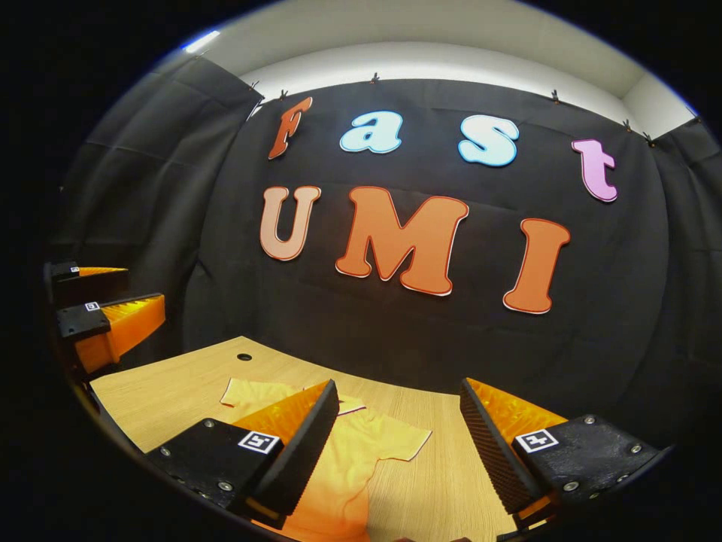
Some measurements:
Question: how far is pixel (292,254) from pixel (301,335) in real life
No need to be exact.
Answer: 328 millimetres

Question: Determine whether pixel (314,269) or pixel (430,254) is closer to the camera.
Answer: pixel (430,254)

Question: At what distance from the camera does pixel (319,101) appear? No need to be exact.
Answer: 840 millimetres

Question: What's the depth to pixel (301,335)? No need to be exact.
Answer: 836 millimetres

